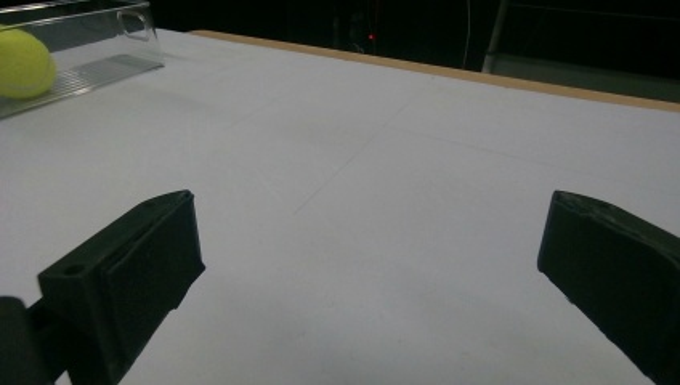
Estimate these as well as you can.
Please tell me whether point x=395, y=275 or the tray at x=103, y=37 is farther from the camera.
the tray at x=103, y=37
Would you say the tennis ball at x=24, y=64 is behind point x=335, y=226, depth-wise, from the camera's view? Answer yes or no.
yes
Point x=611, y=132 or point x=289, y=292: which one is farther away from the camera?
point x=611, y=132
Depth check: which is nearer the camera, point x=34, y=92 or point x=658, y=174?
point x=658, y=174
From the camera, how far is point x=536, y=279?
6.8 inches
I want to know how far the tray at x=103, y=37 is from point x=335, y=226.
13.8 inches
What's the length of the vector from the tennis ball at x=24, y=64 to point x=536, y=279?
17.5 inches
